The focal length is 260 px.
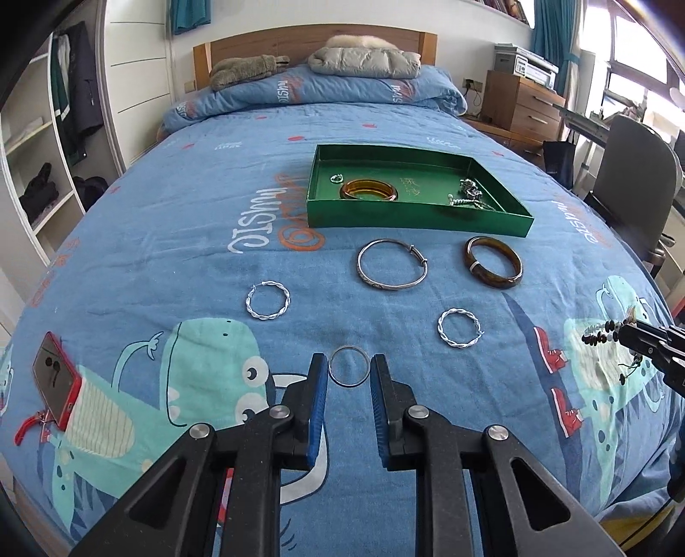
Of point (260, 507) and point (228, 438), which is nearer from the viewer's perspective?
point (260, 507)

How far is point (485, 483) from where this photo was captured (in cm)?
5.3

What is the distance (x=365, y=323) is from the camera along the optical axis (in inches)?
8.50

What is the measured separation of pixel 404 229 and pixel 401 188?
10.7 cm

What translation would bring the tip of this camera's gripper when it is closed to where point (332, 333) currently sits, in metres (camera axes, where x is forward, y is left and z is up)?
(0.080, 0.013, 0.001)

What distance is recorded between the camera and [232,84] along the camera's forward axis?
0.887m

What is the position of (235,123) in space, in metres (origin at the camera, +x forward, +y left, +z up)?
(0.780, 0.426, 0.636)

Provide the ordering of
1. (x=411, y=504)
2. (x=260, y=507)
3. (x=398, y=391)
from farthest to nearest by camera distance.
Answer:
(x=411, y=504), (x=398, y=391), (x=260, y=507)

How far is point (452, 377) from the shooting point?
0.185 meters

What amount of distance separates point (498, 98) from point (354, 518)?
84.40 inches

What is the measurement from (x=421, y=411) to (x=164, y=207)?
47.8cm

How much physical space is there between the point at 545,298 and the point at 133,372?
427mm

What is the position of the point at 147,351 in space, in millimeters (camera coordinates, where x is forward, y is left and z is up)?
(189, 188, -56)

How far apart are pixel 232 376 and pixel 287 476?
0.086 metres

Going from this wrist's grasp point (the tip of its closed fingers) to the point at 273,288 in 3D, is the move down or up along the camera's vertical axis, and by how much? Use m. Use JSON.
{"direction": "up", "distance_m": 0.038}

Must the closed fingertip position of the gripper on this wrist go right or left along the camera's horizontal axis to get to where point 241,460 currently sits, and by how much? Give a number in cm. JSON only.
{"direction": "left", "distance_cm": 2.6}

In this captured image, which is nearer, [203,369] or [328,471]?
[328,471]

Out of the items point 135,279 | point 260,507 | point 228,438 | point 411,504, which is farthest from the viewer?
point 135,279

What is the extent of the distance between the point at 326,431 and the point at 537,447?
16.7cm

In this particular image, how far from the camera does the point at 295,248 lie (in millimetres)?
271

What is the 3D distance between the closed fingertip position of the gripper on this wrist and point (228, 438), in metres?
0.077

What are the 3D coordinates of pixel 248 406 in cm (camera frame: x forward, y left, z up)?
(17.0, 7.3, -8.4)

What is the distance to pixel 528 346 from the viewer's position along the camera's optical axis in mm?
197

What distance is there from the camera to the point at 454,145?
613 millimetres

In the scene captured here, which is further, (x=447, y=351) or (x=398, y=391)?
(x=447, y=351)

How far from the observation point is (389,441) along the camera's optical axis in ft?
0.230

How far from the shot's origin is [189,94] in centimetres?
118.9
